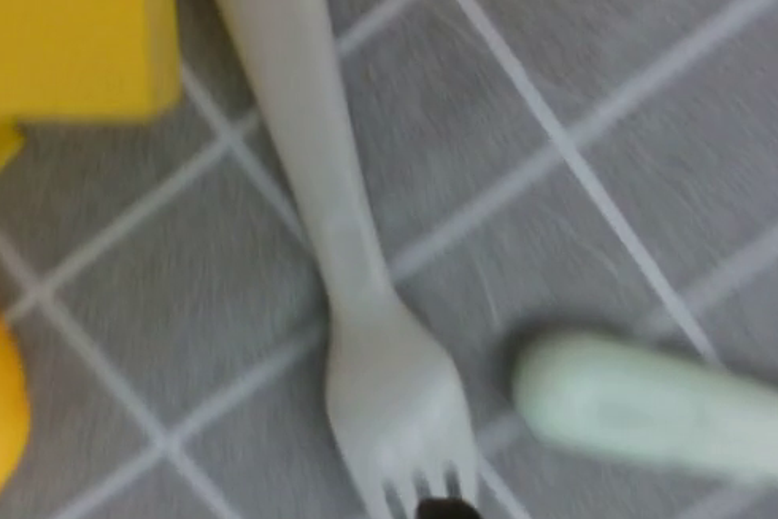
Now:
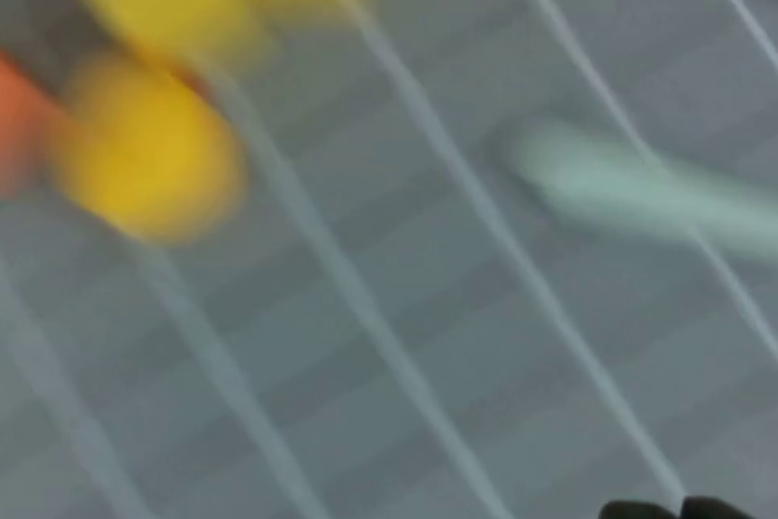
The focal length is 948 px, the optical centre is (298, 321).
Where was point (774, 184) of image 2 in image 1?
out of view
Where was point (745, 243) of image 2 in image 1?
out of view
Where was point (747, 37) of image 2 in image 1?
out of view
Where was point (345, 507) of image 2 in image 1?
out of view
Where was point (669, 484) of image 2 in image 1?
out of view
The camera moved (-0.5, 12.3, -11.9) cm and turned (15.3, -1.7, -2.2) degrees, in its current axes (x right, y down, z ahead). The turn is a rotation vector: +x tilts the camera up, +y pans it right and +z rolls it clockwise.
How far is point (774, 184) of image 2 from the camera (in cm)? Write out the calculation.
Same point in image 1: out of view, so can't triangulate
Depth by eye ≈ 29.1 cm
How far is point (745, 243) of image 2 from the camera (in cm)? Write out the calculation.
Same point in image 1: out of view, so can't triangulate
Depth by eye ≈ 29.2 cm
